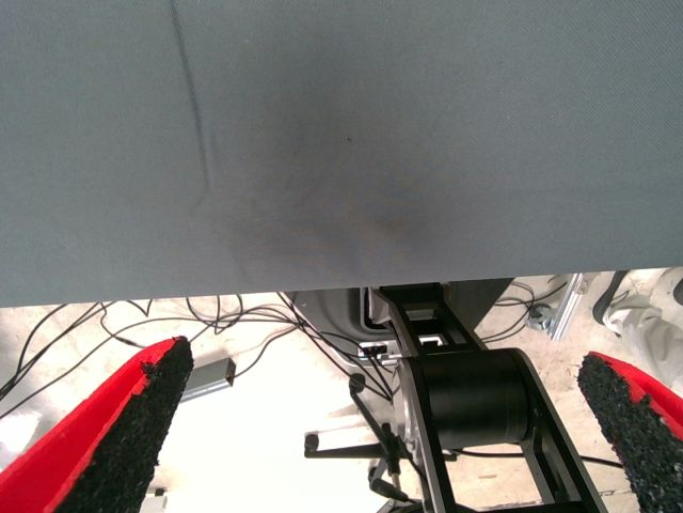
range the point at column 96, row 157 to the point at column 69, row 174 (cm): 1.6
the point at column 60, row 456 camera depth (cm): 6.3
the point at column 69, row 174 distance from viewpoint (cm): 19.2
